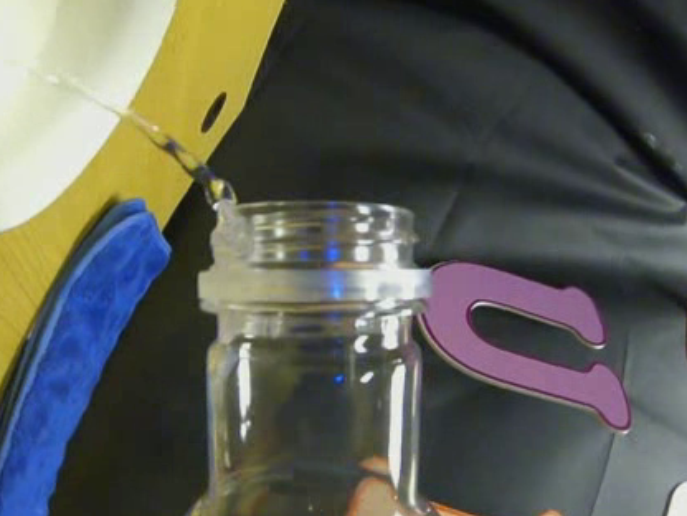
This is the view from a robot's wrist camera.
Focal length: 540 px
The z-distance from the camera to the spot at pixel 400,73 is 840 millimeters.
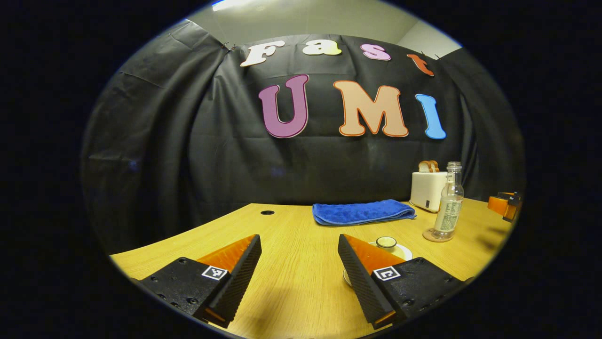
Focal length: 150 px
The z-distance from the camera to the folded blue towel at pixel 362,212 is 478 millimeters.
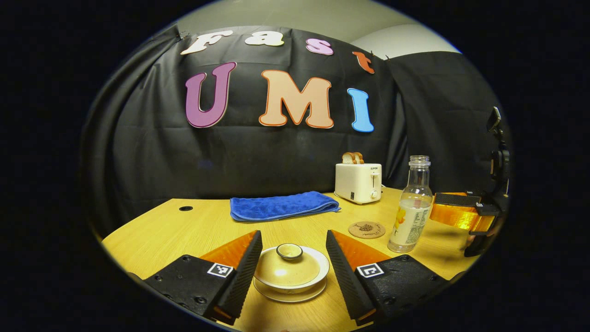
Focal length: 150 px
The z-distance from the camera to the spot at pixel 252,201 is 536 millimeters.
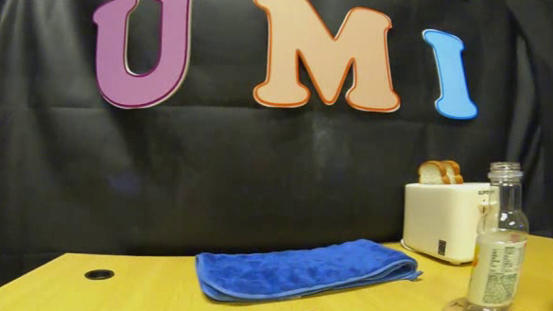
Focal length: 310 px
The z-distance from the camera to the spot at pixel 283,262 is 493 millimeters.
